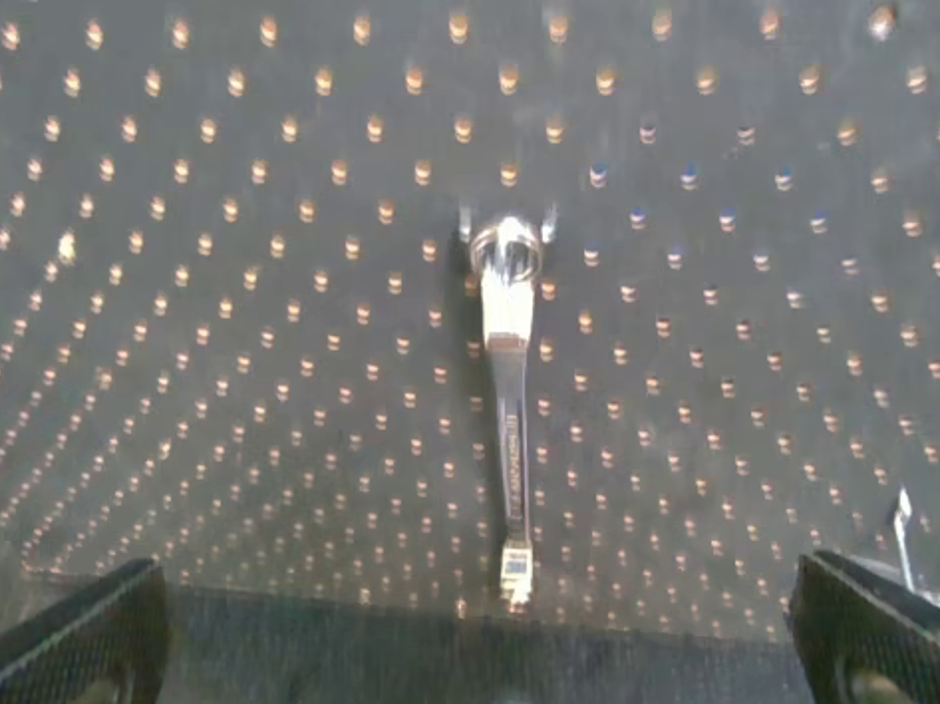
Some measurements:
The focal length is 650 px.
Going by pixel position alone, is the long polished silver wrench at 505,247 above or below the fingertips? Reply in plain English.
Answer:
The long polished silver wrench at 505,247 appears above the fingertips in the 2D image.
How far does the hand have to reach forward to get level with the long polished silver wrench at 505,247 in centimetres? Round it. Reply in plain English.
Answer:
Around 12 centimeters to go.
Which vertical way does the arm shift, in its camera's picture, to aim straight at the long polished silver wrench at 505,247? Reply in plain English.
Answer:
Shift up, then it points at the long polished silver wrench at 505,247.
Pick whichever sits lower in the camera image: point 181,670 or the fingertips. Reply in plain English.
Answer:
Point 181,670 is lower in the camera image.
